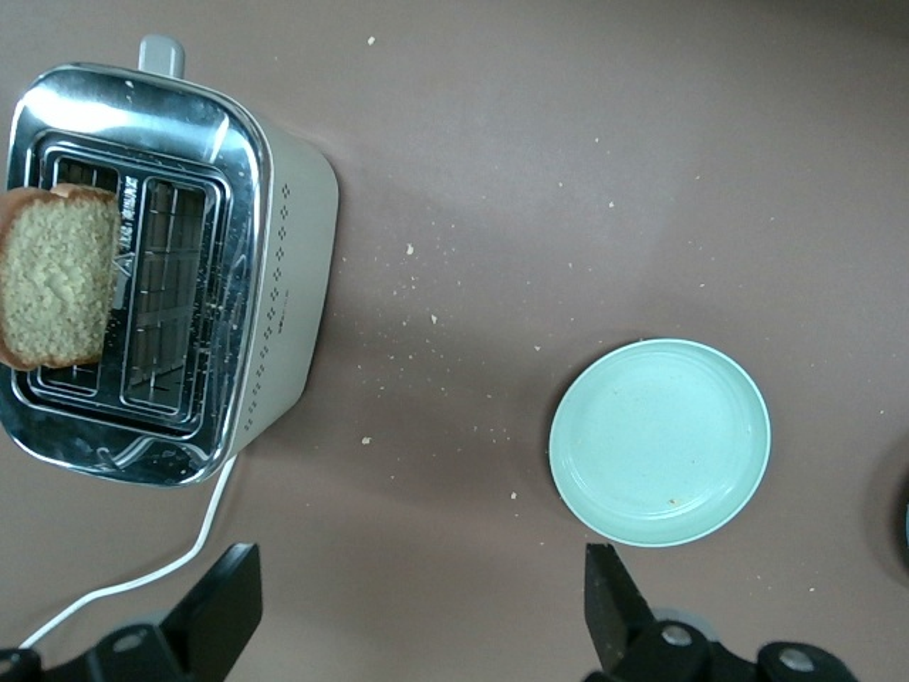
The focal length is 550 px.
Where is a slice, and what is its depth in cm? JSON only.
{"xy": [58, 233], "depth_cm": 30.3}
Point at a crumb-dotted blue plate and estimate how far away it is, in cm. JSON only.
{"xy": [661, 434], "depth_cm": 51.5}
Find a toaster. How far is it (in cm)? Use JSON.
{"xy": [229, 199], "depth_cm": 31.3}
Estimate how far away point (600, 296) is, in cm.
49.7
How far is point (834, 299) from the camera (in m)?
0.490
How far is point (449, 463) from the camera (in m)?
0.532
